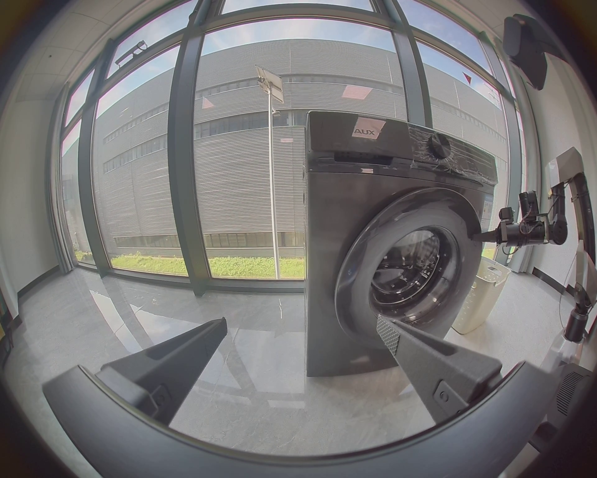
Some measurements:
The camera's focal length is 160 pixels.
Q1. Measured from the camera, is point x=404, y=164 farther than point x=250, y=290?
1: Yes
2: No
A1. 2

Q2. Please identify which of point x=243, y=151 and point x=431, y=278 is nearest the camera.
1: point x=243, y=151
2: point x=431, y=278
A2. 2

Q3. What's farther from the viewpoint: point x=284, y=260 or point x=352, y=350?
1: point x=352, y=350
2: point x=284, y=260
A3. 2

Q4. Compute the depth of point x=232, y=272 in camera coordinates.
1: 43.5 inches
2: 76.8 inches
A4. 1

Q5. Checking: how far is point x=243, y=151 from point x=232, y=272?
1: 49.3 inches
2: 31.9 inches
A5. 2

